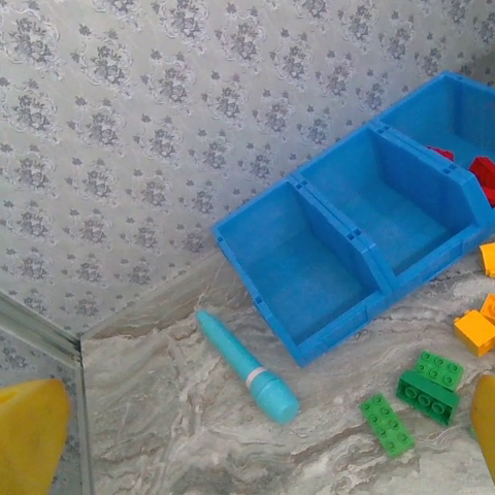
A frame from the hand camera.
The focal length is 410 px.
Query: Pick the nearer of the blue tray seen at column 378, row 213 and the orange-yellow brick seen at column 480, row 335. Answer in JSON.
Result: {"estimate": "orange-yellow brick"}
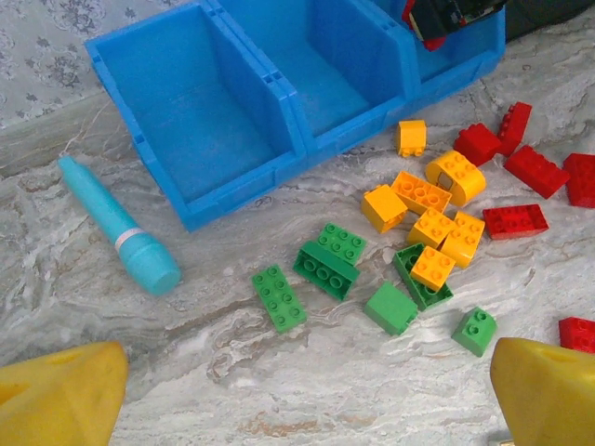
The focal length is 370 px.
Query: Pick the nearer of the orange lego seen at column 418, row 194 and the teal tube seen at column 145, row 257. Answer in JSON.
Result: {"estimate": "teal tube"}
